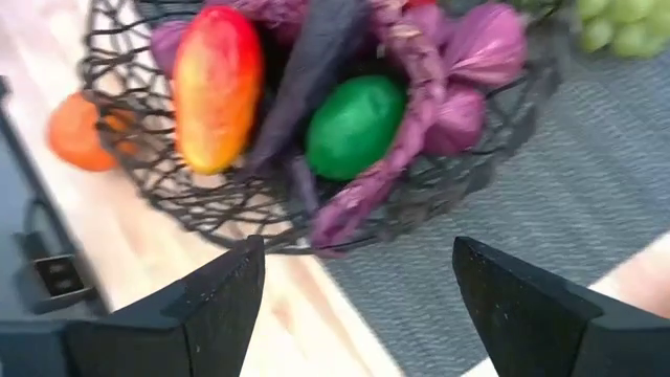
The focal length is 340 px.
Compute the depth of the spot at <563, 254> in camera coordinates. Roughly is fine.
About 26 centimetres

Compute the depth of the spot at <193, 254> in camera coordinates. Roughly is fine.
About 33 centimetres

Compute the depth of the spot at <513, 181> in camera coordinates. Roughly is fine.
About 27 centimetres

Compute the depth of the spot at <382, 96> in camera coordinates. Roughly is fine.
About 23 centimetres

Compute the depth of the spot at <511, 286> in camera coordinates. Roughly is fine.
About 8 centimetres

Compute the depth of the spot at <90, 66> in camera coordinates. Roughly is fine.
About 24 centimetres

